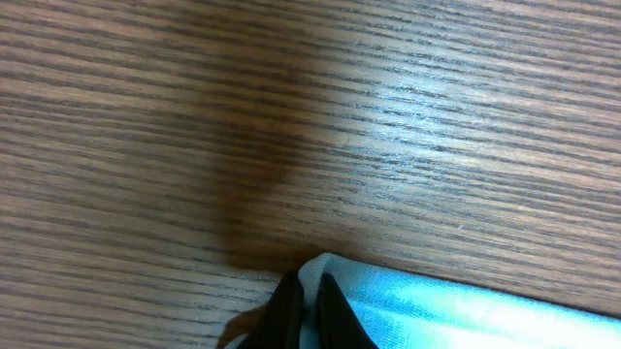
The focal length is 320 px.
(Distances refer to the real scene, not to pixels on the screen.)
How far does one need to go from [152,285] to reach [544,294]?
4.90 inches

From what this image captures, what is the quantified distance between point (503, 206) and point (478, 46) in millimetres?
46

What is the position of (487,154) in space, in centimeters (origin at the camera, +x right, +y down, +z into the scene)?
(5.1, -0.6, 9.0)

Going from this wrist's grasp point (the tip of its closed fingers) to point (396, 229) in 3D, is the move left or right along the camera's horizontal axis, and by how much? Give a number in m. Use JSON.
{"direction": "right", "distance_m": 0.027}

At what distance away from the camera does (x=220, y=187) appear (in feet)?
0.304

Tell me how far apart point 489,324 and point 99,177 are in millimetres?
129

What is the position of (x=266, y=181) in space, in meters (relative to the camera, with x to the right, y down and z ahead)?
(-0.013, 0.002, 0.092)

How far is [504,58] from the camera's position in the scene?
0.278ft

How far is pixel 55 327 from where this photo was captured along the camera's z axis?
0.337ft

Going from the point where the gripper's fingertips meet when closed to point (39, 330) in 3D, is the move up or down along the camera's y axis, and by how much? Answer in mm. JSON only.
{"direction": "down", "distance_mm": 18}

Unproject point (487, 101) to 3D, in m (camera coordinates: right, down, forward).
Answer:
(0.049, -0.021, 0.087)

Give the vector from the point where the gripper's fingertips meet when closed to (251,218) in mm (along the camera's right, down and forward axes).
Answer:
(-17, -21, -1)

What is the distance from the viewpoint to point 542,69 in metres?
0.085

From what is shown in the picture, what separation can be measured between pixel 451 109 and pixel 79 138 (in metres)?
0.106

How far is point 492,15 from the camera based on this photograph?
83mm

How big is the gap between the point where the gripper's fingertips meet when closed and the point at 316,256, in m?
0.009

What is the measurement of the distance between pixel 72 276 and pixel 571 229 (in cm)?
15.5

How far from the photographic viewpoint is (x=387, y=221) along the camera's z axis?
0.310ft

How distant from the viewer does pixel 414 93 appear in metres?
0.087

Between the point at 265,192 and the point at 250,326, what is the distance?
0.046 metres

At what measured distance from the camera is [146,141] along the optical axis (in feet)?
0.295

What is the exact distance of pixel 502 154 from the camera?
9.0 cm
